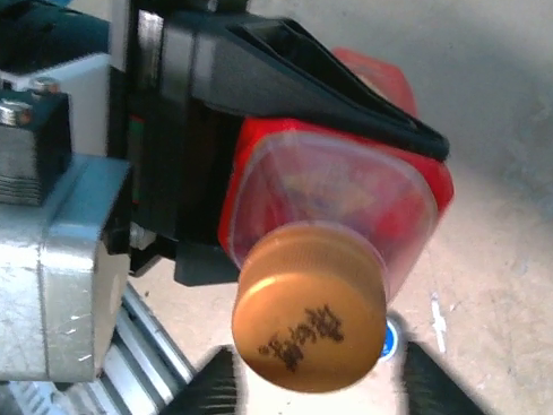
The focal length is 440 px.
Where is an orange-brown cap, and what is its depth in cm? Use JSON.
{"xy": [309, 313], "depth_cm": 8.0}
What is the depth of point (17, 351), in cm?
8.9
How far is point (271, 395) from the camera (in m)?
0.313
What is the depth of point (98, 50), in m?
0.146
